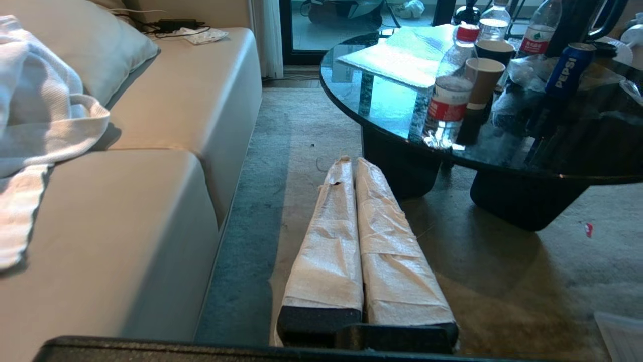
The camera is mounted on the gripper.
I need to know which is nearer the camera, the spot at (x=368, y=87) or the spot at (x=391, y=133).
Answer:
The spot at (x=391, y=133).
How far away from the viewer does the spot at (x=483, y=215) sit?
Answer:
Around 1102 millimeters.
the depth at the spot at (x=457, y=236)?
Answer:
Around 1032 millimeters.
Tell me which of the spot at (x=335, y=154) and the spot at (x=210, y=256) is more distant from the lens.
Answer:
The spot at (x=335, y=154).
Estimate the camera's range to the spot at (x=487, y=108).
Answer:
Around 767 millimeters.
